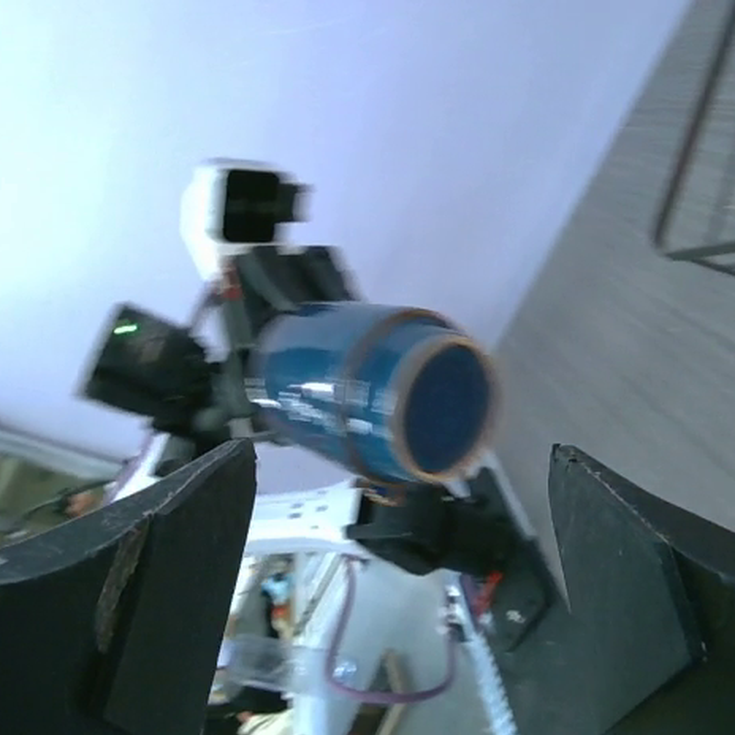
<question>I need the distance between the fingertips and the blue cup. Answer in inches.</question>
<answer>1.9 inches.</answer>
